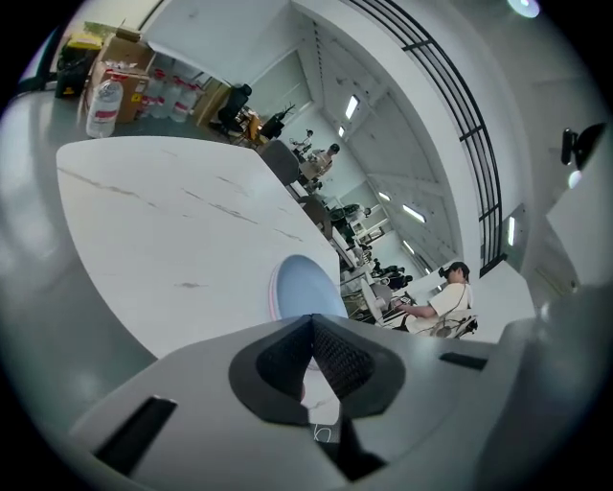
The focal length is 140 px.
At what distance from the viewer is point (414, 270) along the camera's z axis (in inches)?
188.95

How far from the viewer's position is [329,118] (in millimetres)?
4438

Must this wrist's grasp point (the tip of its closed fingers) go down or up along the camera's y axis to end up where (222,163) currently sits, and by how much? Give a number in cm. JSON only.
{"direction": "up", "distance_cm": 29.2}

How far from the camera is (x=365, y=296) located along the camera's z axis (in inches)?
45.00

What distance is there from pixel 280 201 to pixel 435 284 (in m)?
3.403

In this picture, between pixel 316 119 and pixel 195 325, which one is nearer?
pixel 195 325

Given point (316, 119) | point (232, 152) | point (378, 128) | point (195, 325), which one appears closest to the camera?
point (195, 325)

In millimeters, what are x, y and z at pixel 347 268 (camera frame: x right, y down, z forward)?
(677, 414, 2480)

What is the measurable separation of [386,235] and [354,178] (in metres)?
2.552

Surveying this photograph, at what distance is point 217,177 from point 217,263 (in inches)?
9.33

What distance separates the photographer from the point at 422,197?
3060mm

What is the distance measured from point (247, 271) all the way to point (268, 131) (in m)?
5.285

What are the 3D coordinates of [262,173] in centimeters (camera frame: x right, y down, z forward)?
(-19.2, -30.1, 55.8)

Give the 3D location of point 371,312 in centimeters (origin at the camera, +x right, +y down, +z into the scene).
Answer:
(51.7, 56.1, 108.3)

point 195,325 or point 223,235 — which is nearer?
point 195,325

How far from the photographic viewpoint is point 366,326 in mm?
78

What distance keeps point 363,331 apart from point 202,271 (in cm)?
22.1

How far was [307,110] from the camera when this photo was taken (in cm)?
436.4

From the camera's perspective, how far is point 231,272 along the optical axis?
0.748 ft

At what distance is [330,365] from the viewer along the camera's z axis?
0.076m

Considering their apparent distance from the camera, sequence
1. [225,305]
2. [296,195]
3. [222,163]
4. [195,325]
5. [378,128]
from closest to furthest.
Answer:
[195,325], [225,305], [222,163], [296,195], [378,128]

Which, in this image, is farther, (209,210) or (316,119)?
(316,119)

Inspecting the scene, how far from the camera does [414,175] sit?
9.231ft

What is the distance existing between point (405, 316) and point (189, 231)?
2705mm

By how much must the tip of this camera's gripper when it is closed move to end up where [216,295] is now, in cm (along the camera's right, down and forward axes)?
(-14.3, 2.2, 7.6)

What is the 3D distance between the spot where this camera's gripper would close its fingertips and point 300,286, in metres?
0.250

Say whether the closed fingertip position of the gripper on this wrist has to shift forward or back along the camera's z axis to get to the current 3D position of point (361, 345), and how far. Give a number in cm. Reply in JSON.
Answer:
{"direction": "back", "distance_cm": 4.2}
